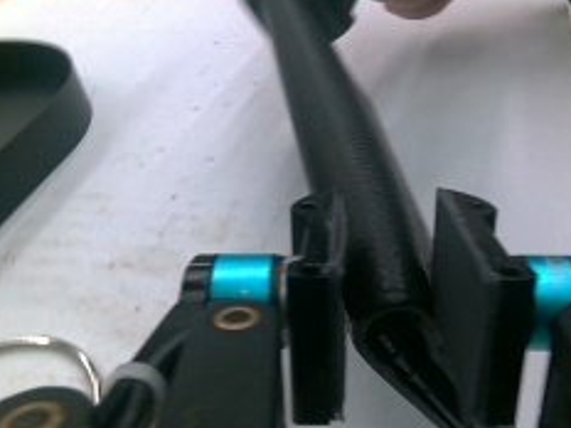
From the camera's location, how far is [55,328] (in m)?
0.22

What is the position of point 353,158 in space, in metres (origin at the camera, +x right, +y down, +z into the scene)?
(0.017, -0.013, 0.129)

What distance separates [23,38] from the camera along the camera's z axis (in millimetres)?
463

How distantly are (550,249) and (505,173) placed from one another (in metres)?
0.05

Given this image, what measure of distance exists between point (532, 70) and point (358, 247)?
267 millimetres

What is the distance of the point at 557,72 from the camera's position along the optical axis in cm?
30.7

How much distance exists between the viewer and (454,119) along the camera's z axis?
0.29m

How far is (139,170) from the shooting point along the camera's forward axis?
29.6 cm

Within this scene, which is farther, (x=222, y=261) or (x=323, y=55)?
(x=323, y=55)

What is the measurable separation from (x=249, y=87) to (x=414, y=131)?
0.12m

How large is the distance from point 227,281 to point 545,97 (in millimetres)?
268

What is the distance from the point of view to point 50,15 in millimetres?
490

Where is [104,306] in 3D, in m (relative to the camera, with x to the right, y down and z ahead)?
(-0.073, 0.038, 0.227)

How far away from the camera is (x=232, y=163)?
0.29 m

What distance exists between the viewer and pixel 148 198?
0.28 m

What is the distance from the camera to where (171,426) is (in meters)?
0.05

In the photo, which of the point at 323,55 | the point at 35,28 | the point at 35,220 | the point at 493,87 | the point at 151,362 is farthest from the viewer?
the point at 35,28

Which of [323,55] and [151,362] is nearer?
[151,362]

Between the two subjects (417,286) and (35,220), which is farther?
(35,220)

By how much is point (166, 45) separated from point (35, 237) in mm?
200

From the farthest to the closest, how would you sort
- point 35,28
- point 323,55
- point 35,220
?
point 35,28
point 35,220
point 323,55

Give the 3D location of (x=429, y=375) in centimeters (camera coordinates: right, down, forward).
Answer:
(2.7, 3.0, 9.5)

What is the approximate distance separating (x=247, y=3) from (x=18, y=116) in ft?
0.61
